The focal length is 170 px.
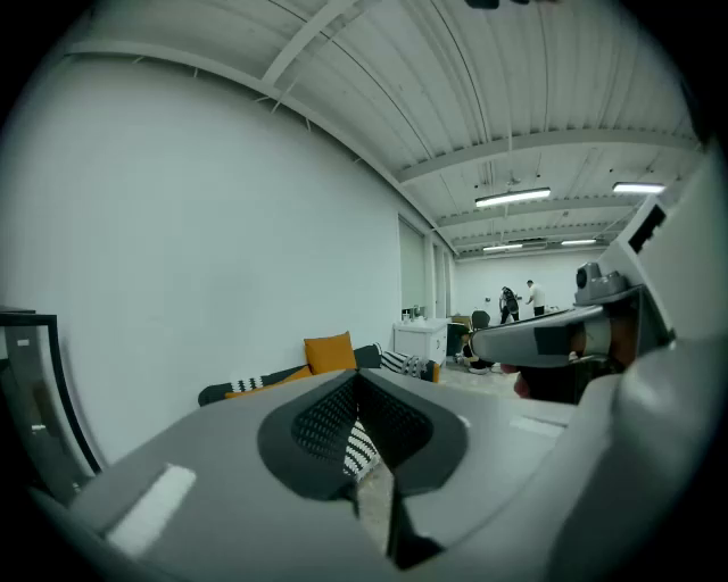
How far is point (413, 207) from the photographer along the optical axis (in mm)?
2924

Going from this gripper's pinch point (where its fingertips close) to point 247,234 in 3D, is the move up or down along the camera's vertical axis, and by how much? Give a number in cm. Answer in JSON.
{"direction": "up", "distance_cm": 39.2}

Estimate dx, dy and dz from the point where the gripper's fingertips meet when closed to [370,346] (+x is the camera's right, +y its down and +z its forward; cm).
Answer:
(6.4, 51.7, 158.0)

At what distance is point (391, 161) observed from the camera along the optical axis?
74.64 inches

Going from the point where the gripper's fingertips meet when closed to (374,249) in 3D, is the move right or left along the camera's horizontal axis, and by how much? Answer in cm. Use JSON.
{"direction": "right", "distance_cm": 12.3}

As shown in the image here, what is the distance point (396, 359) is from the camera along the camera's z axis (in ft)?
5.367

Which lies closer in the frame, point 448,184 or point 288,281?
point 288,281

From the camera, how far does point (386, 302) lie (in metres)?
2.016

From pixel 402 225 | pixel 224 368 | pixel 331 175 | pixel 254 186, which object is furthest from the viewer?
pixel 402 225

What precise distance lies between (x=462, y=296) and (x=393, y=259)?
12.995 feet

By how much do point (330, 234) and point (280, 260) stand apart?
521 millimetres

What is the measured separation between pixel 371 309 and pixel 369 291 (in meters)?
0.195

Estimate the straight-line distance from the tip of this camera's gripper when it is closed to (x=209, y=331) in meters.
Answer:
1.039

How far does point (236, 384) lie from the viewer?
2.479 feet

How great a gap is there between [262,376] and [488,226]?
198.58 inches

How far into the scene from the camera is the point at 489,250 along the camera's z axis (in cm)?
445.3

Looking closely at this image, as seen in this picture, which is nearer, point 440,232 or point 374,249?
point 374,249

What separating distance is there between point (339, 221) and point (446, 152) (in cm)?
163.2

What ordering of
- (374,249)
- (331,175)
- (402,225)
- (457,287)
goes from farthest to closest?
(457,287)
(402,225)
(374,249)
(331,175)

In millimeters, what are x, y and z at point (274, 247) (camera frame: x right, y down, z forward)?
(-584, -285, 1042)

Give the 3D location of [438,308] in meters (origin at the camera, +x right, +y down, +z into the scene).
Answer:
(1.966, 0.484, 4.248)

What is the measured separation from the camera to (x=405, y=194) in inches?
91.83

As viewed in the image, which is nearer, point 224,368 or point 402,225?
point 224,368

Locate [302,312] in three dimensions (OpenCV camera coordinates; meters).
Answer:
(-0.436, 0.156, 1.176)

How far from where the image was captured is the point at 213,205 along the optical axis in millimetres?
735

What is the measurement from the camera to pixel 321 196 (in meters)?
1.349

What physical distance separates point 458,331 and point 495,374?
106.1 cm
